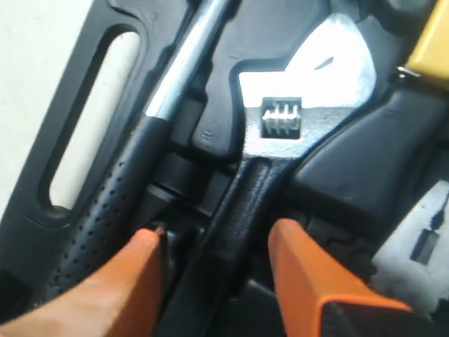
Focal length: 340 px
### Say whether the arm needs to shift left or right to align with the black moulded-plastic tool case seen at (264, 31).
right

### For the fingertips to meet the thin silver metal shaft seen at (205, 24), what sideways, vertical and forward/back shift is required in millimeters? Number only. Count left and down and forward as positive.
(7, -72, 56)

### How far must I push the gripper forward so the fingertips line up with the black moulded-plastic tool case in millimeters? Number only.
48

